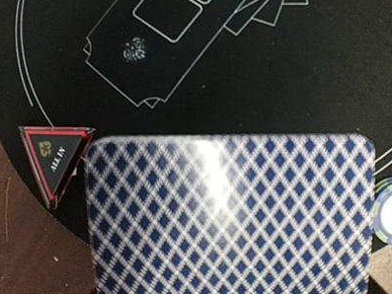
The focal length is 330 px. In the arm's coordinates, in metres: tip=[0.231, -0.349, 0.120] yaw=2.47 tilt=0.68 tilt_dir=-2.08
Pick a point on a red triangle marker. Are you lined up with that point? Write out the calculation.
Red triangle marker: pixel (54, 158)
Where the gripper would land if lowered vertically: (238, 271)
Offset right in the image: about -0.147 m
Offset up in the image: about 0.040 m
Image right, in the arm's axes = (cos(yaw), sin(yaw)) = (cos(2.47), sin(2.47)) = (-0.783, 0.622)
Image up, in the arm's axes = (-sin(yaw), cos(yaw)) = (-0.622, -0.783)
Move = offset right * image right + offset up * image up = -0.147 * (-0.783, 0.622) + 0.040 * (-0.622, -0.783) = (0.090, -0.123) m
New position = tip + move = (0.231, -0.349) + (0.090, -0.123) = (0.321, -0.472) m
Length of the move = sqrt(0.090^2 + (-0.123)^2) = 0.152 m
Lined up (within 0.02 m)? 0.152 >= 0.02, so no
